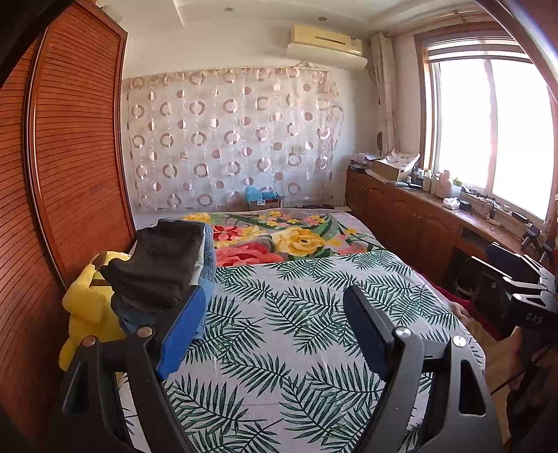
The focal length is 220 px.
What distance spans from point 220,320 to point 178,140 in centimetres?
192.6

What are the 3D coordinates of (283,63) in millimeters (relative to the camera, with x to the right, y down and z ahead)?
(93, -1665, 1610)

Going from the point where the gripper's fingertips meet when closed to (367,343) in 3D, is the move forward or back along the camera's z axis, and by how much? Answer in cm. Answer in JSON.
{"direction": "back", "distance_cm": 5.1}

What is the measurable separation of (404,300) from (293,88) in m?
2.065

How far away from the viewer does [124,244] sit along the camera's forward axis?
1025mm

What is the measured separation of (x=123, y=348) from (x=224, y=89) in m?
2.167

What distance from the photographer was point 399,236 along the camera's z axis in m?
1.568

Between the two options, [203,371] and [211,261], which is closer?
[203,371]

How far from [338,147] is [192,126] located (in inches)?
58.38

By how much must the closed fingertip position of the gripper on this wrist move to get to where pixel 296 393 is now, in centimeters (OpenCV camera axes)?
(3.3, 18.9, 11.1)

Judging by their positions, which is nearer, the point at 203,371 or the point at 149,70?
the point at 203,371

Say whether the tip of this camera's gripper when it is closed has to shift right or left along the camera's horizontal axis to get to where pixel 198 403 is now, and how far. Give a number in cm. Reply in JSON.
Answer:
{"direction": "left", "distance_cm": 10.3}

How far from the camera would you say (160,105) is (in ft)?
5.139

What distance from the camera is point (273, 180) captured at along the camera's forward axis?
2.142 m

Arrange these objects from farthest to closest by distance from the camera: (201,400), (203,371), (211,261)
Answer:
(211,261) > (203,371) > (201,400)

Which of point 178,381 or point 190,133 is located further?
point 190,133

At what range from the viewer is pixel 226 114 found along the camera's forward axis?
1.773 meters

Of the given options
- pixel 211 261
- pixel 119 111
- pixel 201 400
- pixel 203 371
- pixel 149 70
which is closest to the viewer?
pixel 201 400

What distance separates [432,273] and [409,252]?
0.920ft

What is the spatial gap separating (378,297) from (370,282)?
5.3 centimetres

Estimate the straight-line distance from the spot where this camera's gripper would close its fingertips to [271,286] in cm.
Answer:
33.8

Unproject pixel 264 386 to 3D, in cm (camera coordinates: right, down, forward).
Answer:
(-1.2, 21.8, 25.3)

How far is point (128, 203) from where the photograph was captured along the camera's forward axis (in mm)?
1106

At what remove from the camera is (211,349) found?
12.15 inches

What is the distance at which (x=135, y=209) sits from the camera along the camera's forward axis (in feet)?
6.257

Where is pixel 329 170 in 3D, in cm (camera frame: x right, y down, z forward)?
(58.8, -67.5, 215.0)

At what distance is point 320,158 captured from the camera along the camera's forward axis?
2.082 metres
